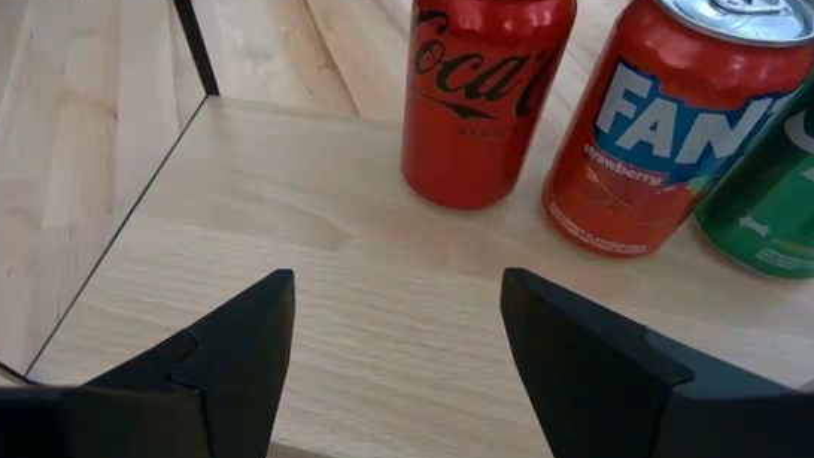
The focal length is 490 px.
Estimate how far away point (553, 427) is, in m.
0.085
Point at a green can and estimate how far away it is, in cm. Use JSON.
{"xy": [787, 187], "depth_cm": 20.0}
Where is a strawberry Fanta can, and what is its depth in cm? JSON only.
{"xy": [682, 109], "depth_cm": 16.8}
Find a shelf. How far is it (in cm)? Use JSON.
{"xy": [331, 290], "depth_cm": 23.2}
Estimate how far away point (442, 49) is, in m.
0.191
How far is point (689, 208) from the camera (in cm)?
21.0
